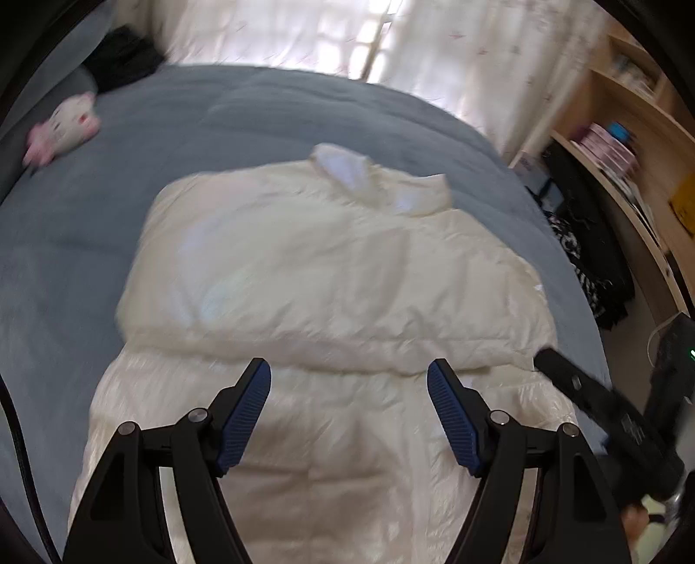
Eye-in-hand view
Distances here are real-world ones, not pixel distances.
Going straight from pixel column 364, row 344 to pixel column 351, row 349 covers 1.2cm.
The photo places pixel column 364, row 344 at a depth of 22.1cm.
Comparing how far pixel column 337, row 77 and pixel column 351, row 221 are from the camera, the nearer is pixel column 351, row 221.
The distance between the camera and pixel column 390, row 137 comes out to 56.1cm.
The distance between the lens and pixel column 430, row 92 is 91.9cm.
